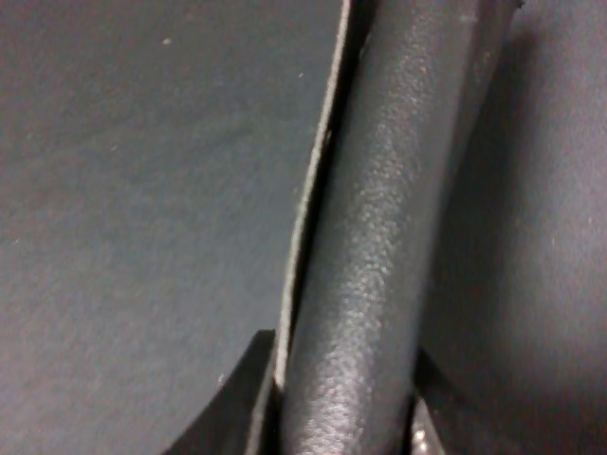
**Question:** Depth to pixel (x=60, y=20), please. (Unit: cm) Round it.
**Answer:** 23

**Question:** How far away from the viewer does pixel (x=193, y=397) sit? (Unit: cm) Round it.
**Answer:** 19

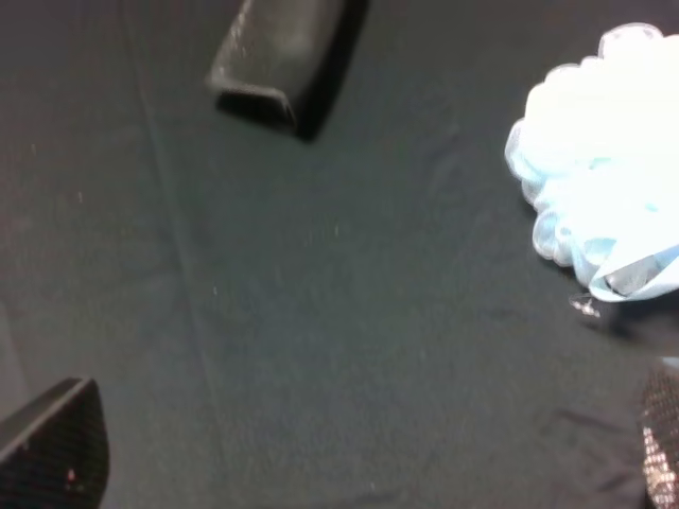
**Question:** Depth to pixel (x=650, y=38), please. (Unit: cm) Round it.
**Answer:** 38

**Question:** How far away from the viewer does pixel (x=112, y=100) sit? (Unit: cm) Round it.
**Answer:** 45

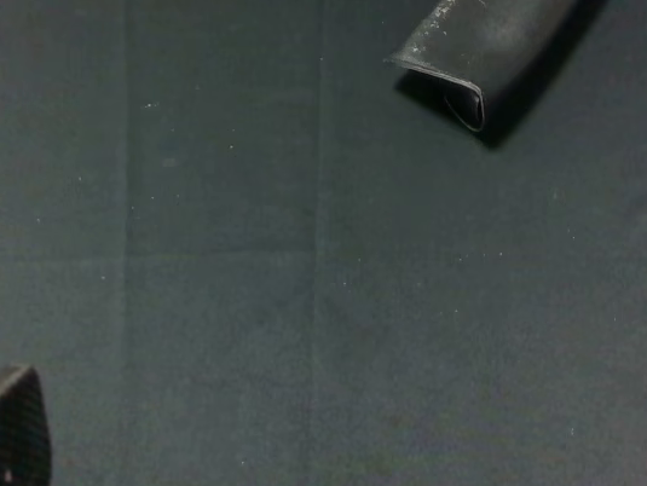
**Question:** Depth to pixel (x=383, y=158), please. (Unit: cm) Round it.
**Answer:** 42

**Question:** How far away from the viewer does pixel (x=85, y=39) sit? (Unit: cm) Round it.
**Answer:** 47

